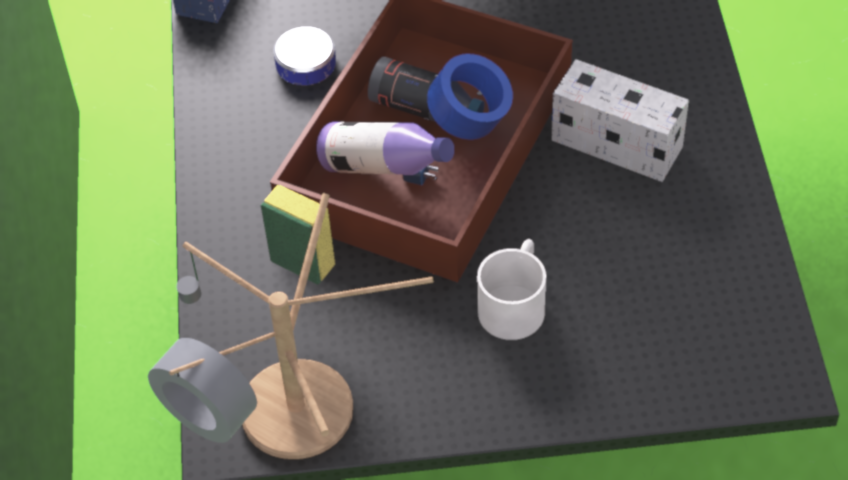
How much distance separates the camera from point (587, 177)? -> ~2.31 meters
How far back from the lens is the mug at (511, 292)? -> ~2.19 meters
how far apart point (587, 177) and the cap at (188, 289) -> ~0.59 meters
